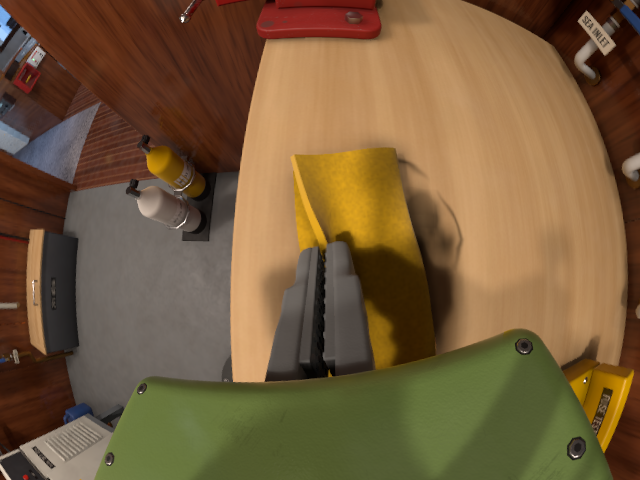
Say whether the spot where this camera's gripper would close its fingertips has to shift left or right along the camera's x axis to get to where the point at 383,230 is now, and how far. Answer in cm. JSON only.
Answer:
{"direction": "right", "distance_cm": 3.4}

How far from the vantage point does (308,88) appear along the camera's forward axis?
0.576 feet

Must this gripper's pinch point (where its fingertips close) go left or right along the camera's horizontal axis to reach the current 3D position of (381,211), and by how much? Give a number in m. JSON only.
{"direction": "right", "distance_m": 0.033}

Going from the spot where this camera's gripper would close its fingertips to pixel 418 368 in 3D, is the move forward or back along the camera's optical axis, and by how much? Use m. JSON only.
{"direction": "back", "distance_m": 0.106}

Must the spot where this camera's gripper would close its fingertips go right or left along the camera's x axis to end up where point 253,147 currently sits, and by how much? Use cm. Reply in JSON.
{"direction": "left", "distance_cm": 5.4}

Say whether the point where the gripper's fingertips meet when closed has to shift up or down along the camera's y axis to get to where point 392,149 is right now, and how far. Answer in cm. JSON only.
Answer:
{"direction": "up", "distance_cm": 6.6}

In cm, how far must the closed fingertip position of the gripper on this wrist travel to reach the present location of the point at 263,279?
4.8

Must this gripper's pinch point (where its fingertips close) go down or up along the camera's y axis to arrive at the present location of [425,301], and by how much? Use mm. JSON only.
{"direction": "down", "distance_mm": 33}

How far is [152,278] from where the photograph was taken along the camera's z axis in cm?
102.7

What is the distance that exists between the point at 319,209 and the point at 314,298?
65 mm

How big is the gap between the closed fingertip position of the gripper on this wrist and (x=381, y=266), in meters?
0.035

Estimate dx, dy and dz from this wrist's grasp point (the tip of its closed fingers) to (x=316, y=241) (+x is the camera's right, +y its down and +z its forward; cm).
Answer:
(-0.7, -0.3, 0.6)

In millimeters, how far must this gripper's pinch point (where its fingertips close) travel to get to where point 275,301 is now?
49

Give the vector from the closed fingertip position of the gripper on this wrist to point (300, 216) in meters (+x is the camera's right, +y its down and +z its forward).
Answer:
(-0.017, -0.018, 0.008)

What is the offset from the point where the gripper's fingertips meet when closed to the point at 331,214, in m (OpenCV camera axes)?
(0.002, -0.019, 0.001)

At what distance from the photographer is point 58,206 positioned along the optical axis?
39.74 inches

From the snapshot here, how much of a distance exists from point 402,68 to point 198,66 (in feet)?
1.705

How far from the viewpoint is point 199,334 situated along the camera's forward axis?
98.9cm

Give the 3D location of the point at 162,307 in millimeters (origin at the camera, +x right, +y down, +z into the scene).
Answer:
(-781, 335, 1006)

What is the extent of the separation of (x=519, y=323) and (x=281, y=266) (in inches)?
7.76
